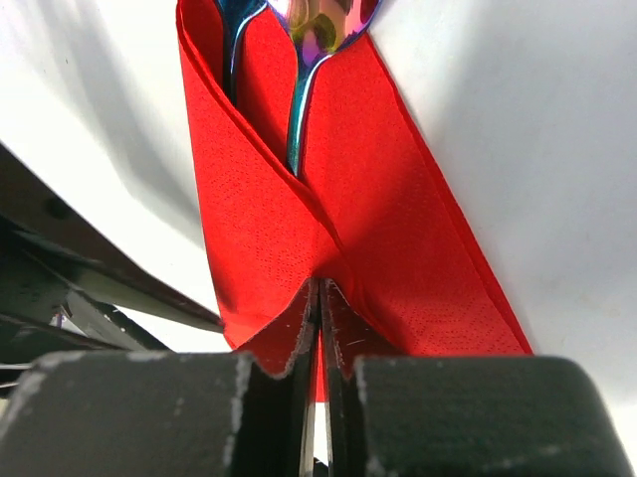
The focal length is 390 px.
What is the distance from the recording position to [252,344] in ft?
0.279

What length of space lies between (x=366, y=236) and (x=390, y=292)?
0.022 metres

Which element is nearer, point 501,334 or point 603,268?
point 603,268

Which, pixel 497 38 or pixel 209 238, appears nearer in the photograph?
pixel 497 38

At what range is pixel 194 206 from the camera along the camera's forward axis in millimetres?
179

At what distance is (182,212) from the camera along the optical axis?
18.9cm

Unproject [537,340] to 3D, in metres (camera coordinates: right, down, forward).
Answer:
(0.064, 0.030, 0.112)

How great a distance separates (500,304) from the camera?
0.109 meters

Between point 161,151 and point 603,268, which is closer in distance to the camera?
point 603,268

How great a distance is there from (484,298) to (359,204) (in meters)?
0.045

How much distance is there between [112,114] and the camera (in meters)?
0.178

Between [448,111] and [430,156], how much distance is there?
11 mm

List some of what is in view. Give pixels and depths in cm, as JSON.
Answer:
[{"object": "spoon", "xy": [318, 24], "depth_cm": 8.8}, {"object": "red paper napkin", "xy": [300, 229], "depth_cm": 13.0}, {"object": "fork", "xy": [236, 22], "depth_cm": 10.0}]

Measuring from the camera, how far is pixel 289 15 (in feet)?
0.297

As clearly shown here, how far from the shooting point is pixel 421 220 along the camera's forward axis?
0.347 feet

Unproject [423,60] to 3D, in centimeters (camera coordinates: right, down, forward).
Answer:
(2.4, -4.0, 8.8)

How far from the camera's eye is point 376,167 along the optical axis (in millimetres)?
104

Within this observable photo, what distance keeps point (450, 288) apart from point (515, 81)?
0.058m
